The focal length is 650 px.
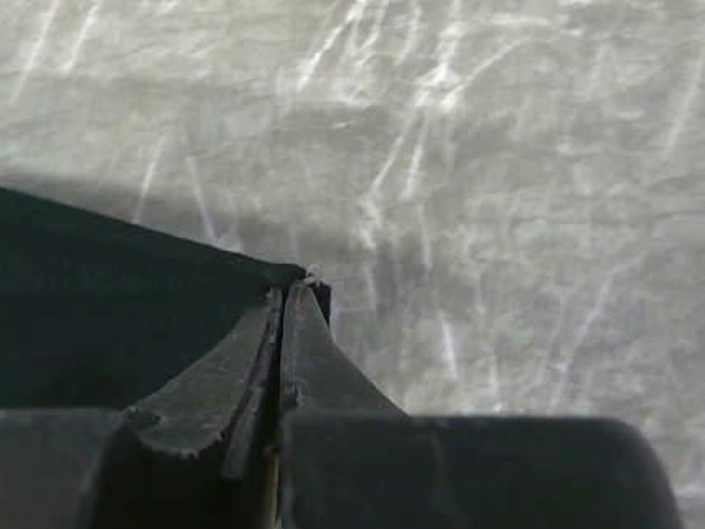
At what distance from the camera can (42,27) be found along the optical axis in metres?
0.268

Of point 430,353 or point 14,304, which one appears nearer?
point 14,304

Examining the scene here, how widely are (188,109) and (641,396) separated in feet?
0.721

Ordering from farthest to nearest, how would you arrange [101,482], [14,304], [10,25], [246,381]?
[10,25] > [14,304] > [246,381] > [101,482]

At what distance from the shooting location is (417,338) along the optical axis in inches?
10.61

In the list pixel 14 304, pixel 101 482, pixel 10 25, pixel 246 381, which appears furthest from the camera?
pixel 10 25

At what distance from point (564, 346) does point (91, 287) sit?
0.185m

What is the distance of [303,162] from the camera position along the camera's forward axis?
0.269m

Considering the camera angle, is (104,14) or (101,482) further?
(104,14)

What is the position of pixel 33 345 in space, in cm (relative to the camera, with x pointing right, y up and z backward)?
(-11.4, -2.9, -22.5)

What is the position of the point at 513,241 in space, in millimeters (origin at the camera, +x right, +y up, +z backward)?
(65, 10, -270)

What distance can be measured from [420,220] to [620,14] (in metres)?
0.121

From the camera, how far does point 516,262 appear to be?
27.0 centimetres

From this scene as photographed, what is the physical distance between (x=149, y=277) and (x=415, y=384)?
11.5 cm

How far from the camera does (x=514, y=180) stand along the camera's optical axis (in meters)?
0.270

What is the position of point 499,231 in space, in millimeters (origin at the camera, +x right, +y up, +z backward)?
(60, 14, -270)

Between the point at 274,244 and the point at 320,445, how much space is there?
23.8 cm

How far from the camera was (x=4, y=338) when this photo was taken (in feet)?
0.734

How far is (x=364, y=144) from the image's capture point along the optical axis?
0.884 feet

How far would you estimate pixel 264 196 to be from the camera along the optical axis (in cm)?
26.9

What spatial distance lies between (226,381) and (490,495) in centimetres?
6.3

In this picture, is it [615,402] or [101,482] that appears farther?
[615,402]

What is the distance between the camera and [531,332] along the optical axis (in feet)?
0.886
